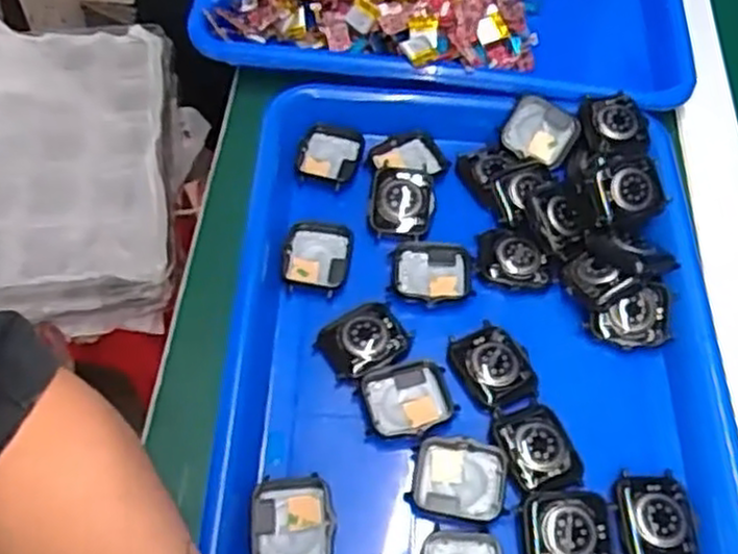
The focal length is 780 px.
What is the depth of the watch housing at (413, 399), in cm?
40.1
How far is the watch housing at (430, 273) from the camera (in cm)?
44.4
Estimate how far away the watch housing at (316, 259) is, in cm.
44.8
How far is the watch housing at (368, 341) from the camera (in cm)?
41.9
